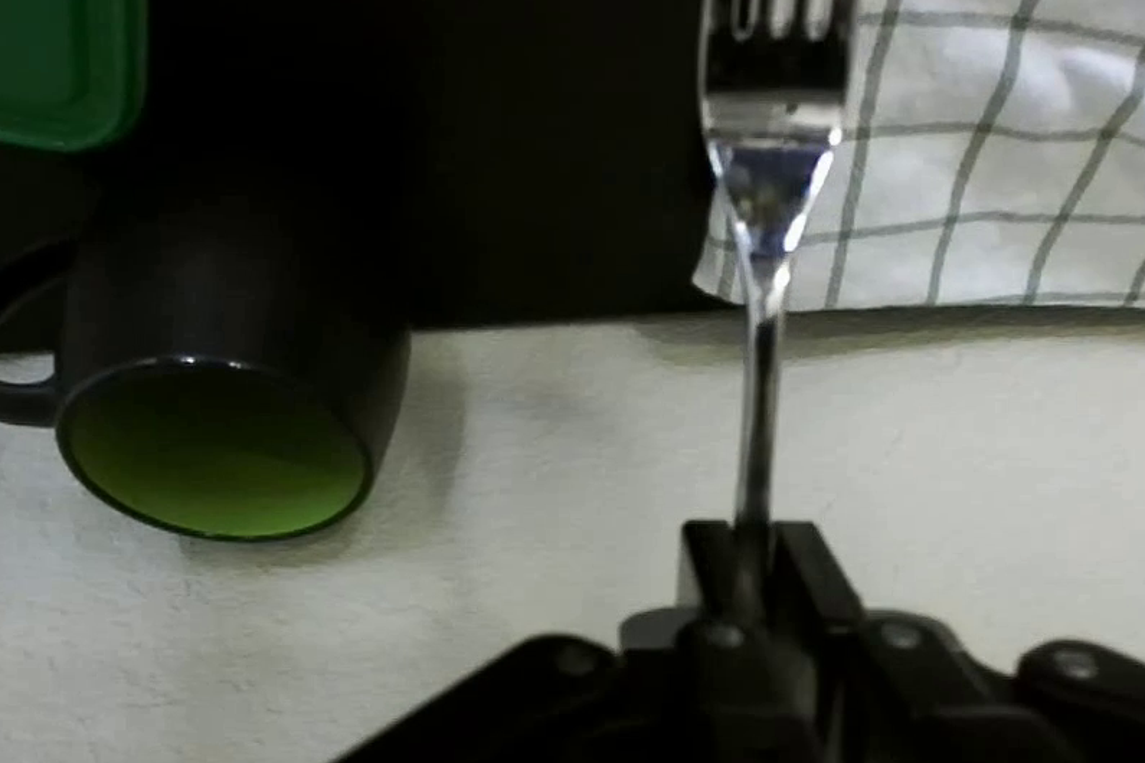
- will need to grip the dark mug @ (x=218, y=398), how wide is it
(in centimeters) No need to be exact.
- I'd say 11 centimeters.
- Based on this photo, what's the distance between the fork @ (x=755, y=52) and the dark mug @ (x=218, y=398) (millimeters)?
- Straight line: 189 millimeters.
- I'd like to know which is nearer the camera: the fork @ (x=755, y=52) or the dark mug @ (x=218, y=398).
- It's the fork.
